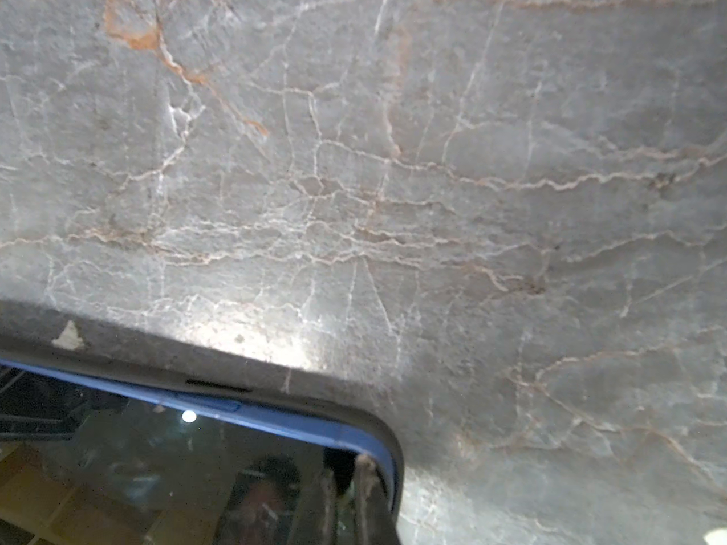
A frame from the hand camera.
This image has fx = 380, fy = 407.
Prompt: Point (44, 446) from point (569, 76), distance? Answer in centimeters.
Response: Best guess: 17.6 centimeters.

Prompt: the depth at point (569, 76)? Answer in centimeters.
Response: Roughly 8.8 centimeters from the viewpoint.

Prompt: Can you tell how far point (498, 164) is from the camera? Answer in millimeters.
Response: It's roughly 93 millimeters from the lens.

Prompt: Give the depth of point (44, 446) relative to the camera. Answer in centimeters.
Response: Roughly 11.8 centimeters from the viewpoint.

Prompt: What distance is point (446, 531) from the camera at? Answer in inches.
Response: 4.5 inches from the camera.

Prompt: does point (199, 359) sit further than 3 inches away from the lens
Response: Yes.

